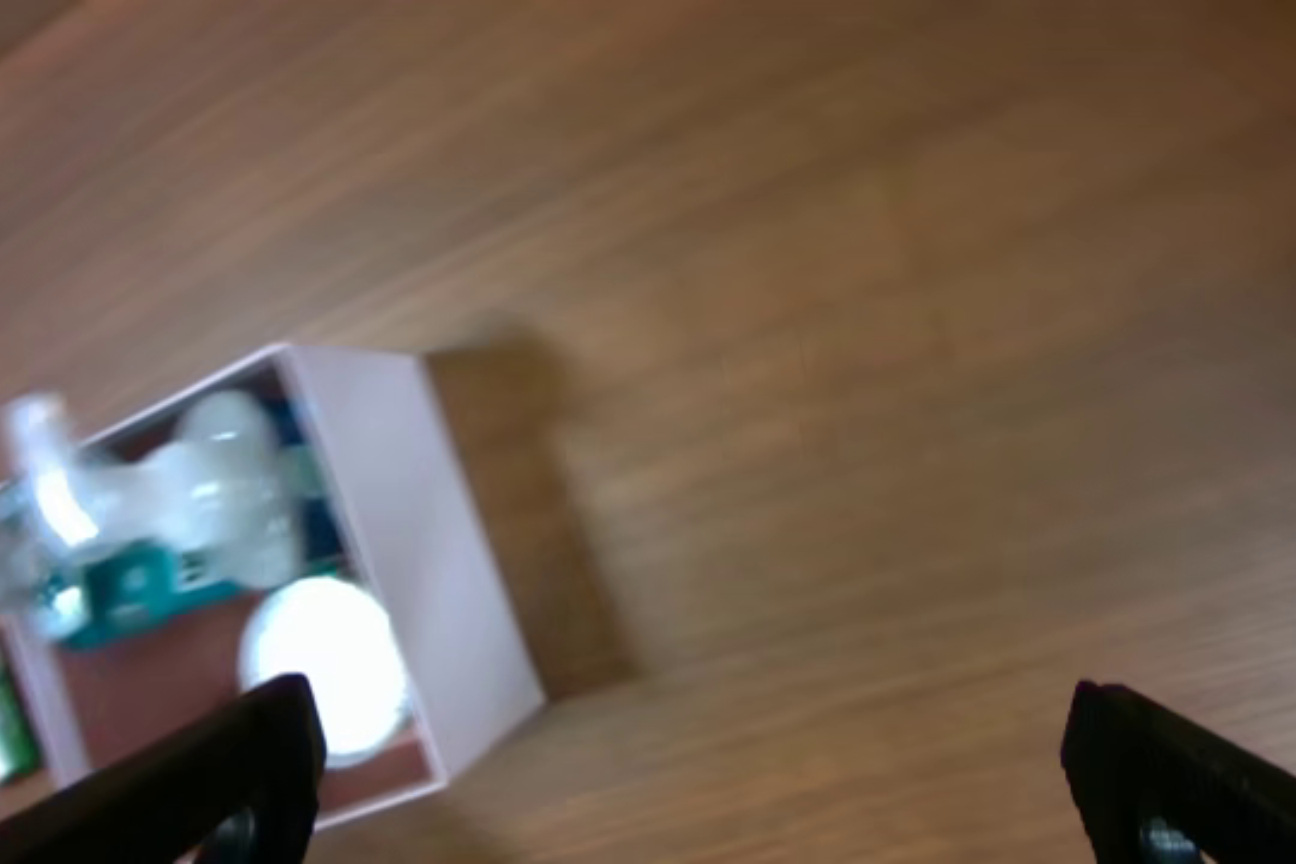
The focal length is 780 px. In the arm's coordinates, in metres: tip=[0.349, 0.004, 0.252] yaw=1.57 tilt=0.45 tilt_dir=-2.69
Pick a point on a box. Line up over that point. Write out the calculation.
Box: at (114, 694)
Going straight down, the gripper lands at: (834, 492)
Gap right in the picture ≈ -0.344 m
Gap up in the picture ≈ -0.106 m
Picture right, in the arm's axes = (cos(yaw), sin(yaw)) = (cos(1.57), sin(1.57)) = (0.001, 1.000)
Picture up, in the arm's axes = (-sin(yaw), cos(yaw)) = (-1.000, 0.001)
Move = gap right · picture right + gap up · picture up = -0.344 · (0.001, 1.000) + (-0.106) · (-1.000, 0.001) = (0.106, -0.344) m
New position = tip + move = (0.349, 0.004) + (0.106, -0.344) = (0.455, -0.340) m
Distance to move = √(0.106² + (-0.344)²) = 0.360 m
Already lined up (within 0.02 m)? 0.360 ≥ 0.02, so no
